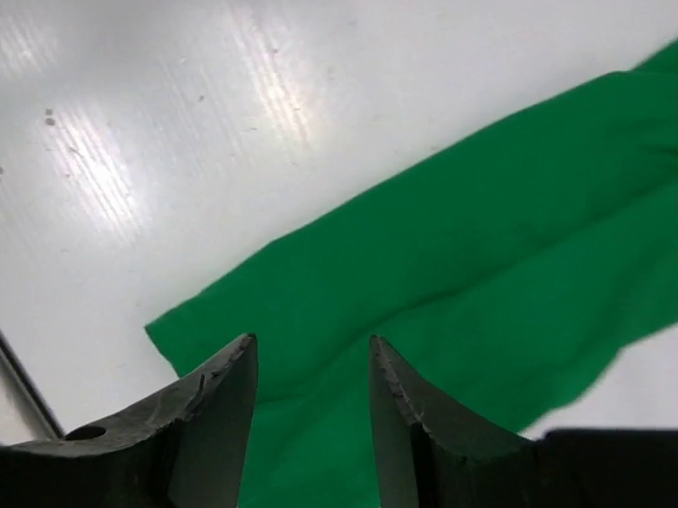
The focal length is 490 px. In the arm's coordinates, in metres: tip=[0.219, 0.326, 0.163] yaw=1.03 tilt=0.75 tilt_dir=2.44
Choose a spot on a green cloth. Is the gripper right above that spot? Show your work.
Green cloth: at (550, 239)
Spot straight below the gripper: (286, 284)
Error right in the image ≈ 0.168 m
Error up in the image ≈ 0.026 m
Image right, in the arm's axes = (cos(yaw), sin(yaw)) = (cos(1.03), sin(1.03)) = (0.515, 0.857)
Image up, in the arm's axes = (-sin(yaw), cos(yaw)) = (-0.857, 0.515)
Move = error right × image right + error up × image up = 0.168 × (0.515, 0.857) + 0.026 × (-0.857, 0.515) = (0.064, 0.157) m
Target = tip + move = (0.219, 0.326) + (0.064, 0.157) = (0.283, 0.483) m
Distance to move = √(0.064² + 0.157²) = 0.170 m
Lined up (within 0.02 m)? 0.170 ≥ 0.02, so no
